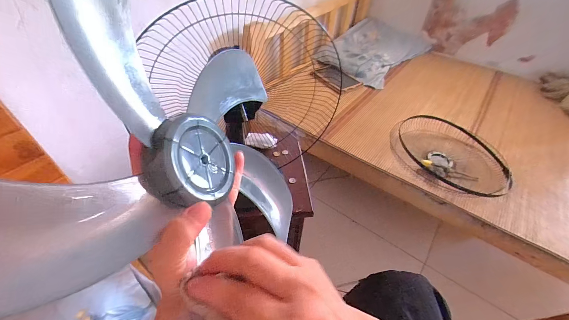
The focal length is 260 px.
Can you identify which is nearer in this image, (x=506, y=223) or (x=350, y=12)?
(x=506, y=223)

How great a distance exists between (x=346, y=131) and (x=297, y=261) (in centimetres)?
95.9

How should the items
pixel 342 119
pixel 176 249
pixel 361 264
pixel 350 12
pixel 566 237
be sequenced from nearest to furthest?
pixel 176 249
pixel 566 237
pixel 342 119
pixel 361 264
pixel 350 12

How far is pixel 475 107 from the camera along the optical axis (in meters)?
1.164

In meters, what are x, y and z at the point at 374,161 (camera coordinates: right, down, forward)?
(0.328, 0.006, 0.936)

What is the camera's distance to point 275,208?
338 mm

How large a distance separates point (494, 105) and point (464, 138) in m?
0.349

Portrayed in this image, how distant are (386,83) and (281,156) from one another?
83.2 cm

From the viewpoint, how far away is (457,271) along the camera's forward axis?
976mm

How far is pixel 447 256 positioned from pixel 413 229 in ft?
0.488

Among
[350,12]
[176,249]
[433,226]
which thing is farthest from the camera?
[350,12]

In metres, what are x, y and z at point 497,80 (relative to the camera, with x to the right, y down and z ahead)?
(1.143, -0.429, 1.381)

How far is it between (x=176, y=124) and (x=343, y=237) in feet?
4.119

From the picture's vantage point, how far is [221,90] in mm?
285

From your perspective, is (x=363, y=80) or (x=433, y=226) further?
(x=363, y=80)

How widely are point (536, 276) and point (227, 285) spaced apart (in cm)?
103.4

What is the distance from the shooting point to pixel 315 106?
585mm

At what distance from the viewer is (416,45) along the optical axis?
5.082 ft

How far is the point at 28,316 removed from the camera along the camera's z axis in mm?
507

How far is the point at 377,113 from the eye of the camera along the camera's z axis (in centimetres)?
117.3

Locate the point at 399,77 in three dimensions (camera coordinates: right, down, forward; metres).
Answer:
(0.628, -0.453, 1.407)

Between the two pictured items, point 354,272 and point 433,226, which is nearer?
point 433,226

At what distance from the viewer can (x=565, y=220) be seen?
727mm
